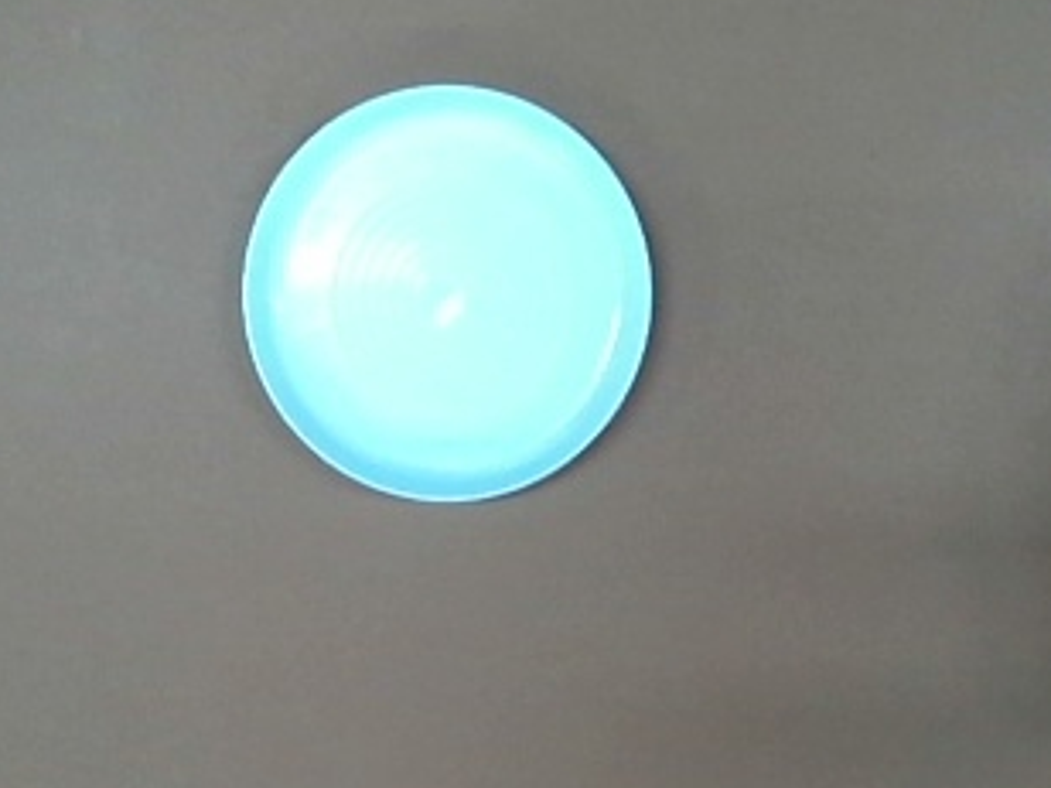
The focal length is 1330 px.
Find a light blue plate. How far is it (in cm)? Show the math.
Pixel: (445, 271)
Edges: (447, 86), (447, 499)
Size in the image = 499 - 86 = 413 px
Real size ~ 18.5 cm
Distance = focal length * real size / size in the image = 1330 * 18.5 / 413 = 59.6 cm
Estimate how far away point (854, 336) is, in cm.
61.2
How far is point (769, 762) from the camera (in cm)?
64.2
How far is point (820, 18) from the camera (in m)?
0.592
